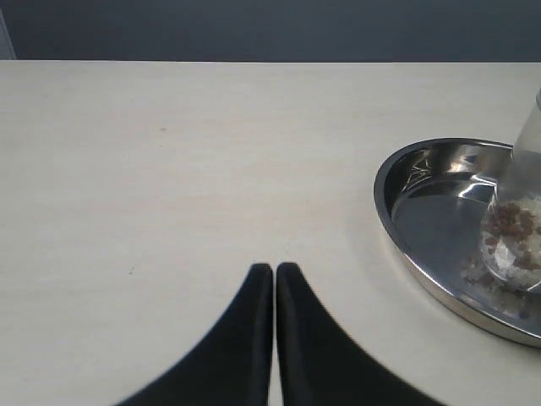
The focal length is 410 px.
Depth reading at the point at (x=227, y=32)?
Around 86.0 centimeters.
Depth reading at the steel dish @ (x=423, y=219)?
Around 39.1 centimeters.
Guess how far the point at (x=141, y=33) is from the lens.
Around 84.1 centimeters.
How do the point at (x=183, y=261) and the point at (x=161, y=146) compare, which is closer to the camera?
The point at (x=183, y=261).
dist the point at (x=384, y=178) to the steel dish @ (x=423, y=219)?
Around 5.5 centimeters.
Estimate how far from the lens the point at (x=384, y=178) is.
Around 38.1 centimeters.
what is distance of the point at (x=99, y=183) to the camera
Around 40.3 centimeters.
